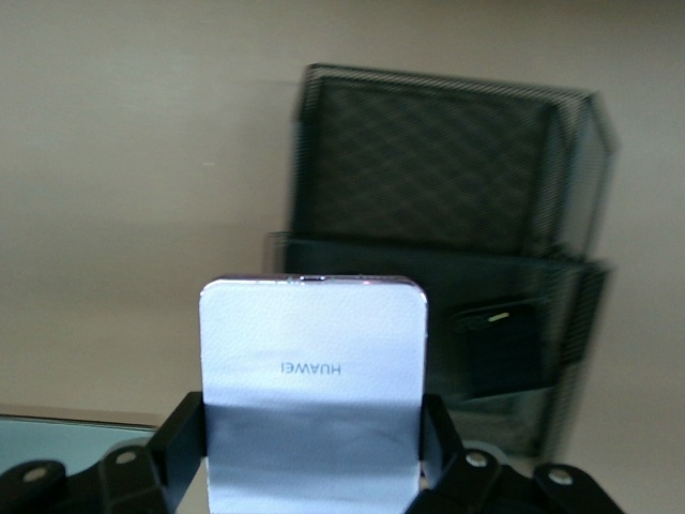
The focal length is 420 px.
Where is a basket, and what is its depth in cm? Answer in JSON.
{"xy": [428, 161], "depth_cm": 42.9}
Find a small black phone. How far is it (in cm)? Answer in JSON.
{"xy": [497, 348], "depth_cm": 33.9}
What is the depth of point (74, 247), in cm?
46.2
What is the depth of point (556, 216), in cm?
40.2
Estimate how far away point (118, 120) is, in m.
0.427
